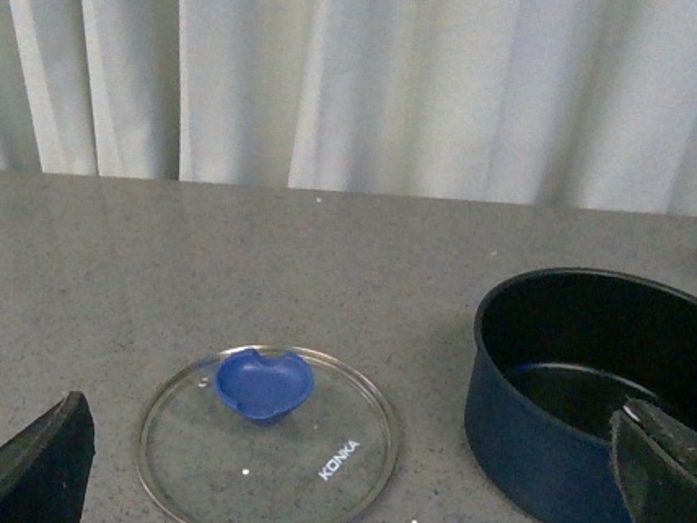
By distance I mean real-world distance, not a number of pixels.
point-to-point distance point 179,517–point 241,479: 4.5 centimetres
point-to-point distance point 547,383–point 495,406: 11.9 centimetres
point-to-point distance point 508,276–point 290,349: 22.9 centimetres
measured depth of point 241,479: 38.2 centimetres
point 290,349 depth (from camera): 49.0 centimetres
point 179,517 depth from viewpoint: 35.0 centimetres
point 547,383 depth from viewpoint: 47.4 centimetres
d_depth(point 673,92, point 495,406): 29.2 centimetres
